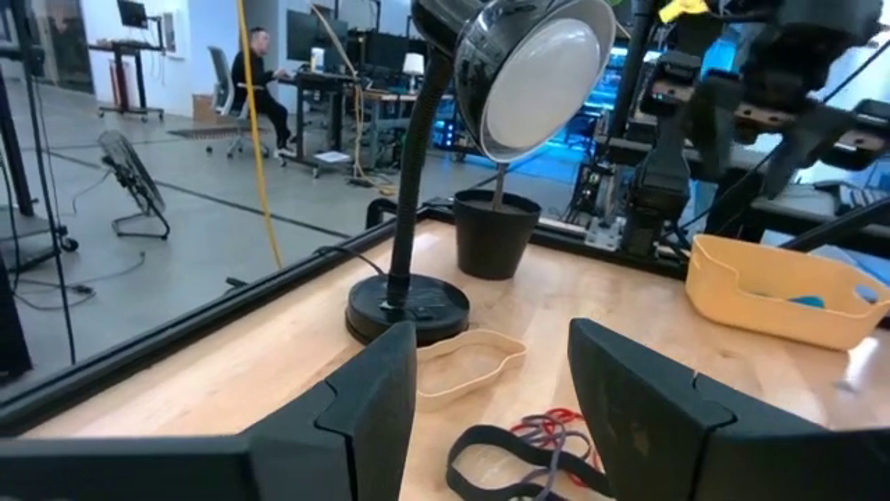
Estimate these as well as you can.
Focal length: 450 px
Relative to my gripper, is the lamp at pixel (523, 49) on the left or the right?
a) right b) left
a) right

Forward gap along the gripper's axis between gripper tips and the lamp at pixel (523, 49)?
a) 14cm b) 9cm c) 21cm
c) 21cm

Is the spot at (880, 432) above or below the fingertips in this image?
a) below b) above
a) below

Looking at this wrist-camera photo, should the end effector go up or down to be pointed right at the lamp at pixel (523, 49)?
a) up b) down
a) up

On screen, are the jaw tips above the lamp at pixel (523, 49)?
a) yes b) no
b) no

